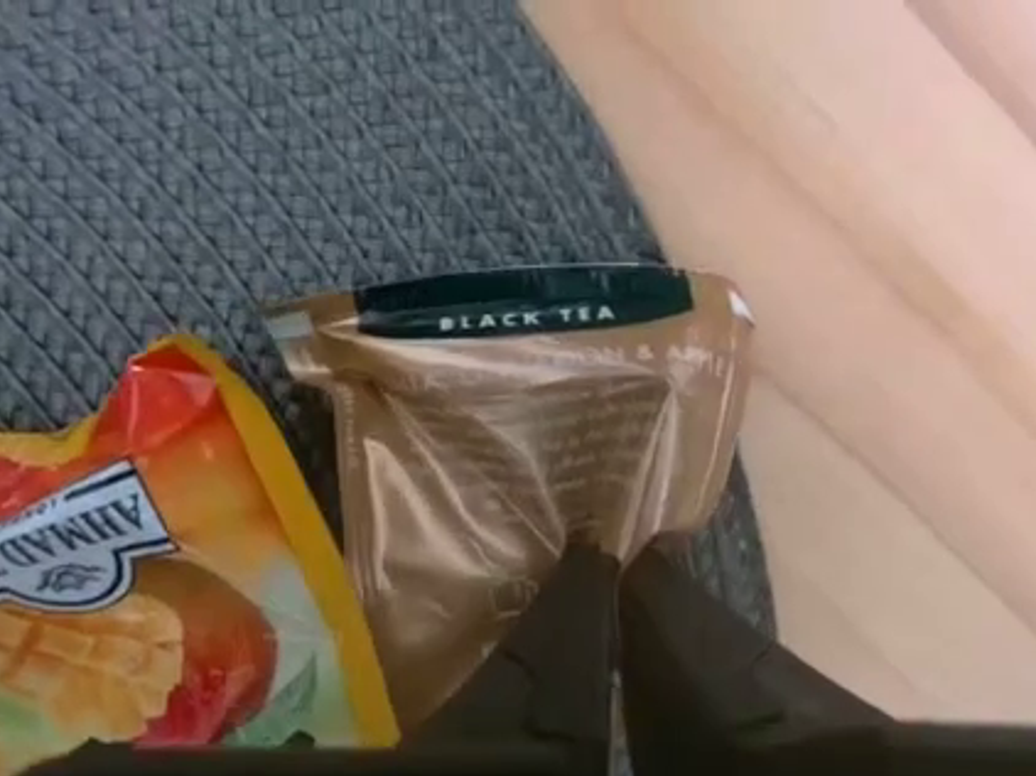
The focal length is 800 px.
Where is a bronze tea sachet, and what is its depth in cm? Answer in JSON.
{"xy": [543, 430], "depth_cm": 10.4}
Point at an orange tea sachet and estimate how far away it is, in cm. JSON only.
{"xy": [123, 602], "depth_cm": 10.0}
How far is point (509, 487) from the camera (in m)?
0.106
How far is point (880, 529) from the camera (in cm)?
11.8
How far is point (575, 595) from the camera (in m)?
0.087
